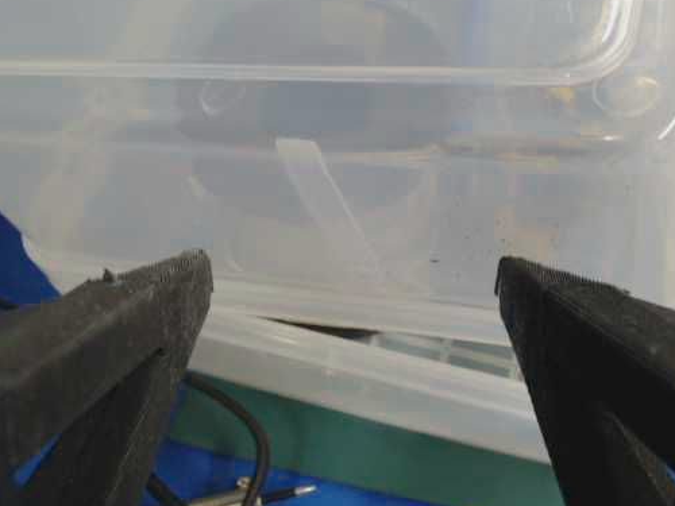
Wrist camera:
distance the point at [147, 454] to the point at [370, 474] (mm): 175
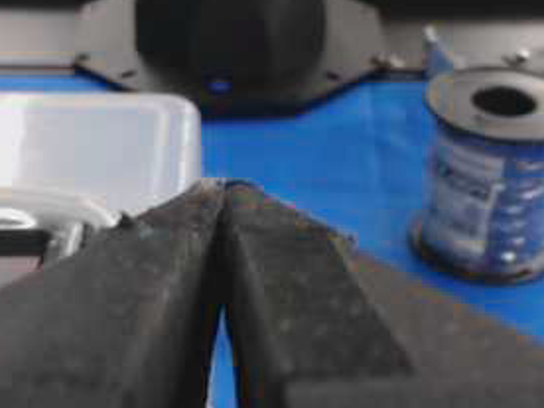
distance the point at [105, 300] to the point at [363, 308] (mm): 23
